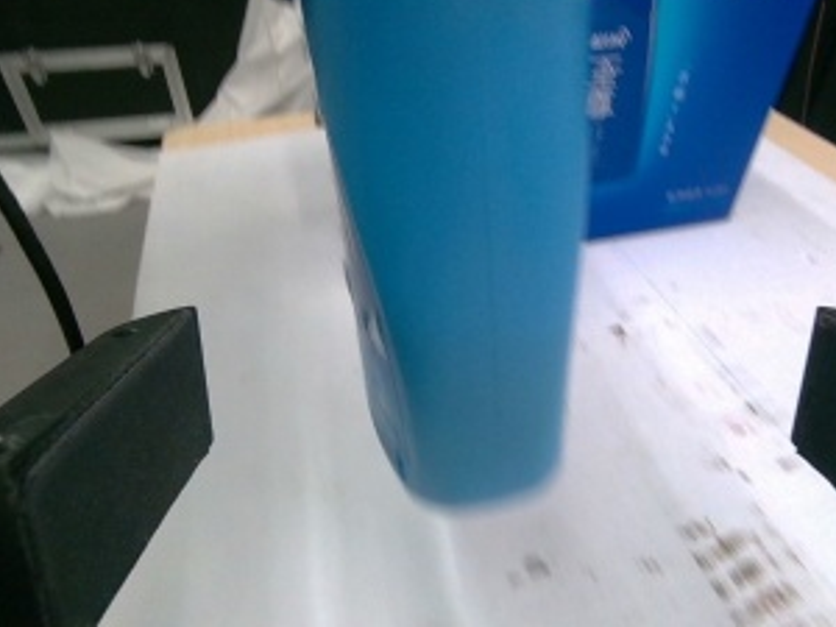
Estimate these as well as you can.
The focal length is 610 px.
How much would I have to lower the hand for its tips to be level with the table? 148 mm
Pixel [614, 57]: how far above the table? 121 mm
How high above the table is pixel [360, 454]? 0 mm
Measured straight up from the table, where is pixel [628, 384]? 0 mm
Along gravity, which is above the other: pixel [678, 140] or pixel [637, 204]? pixel [678, 140]
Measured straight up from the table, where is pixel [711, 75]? 106 mm
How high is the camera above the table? 225 mm
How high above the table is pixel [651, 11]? 143 mm
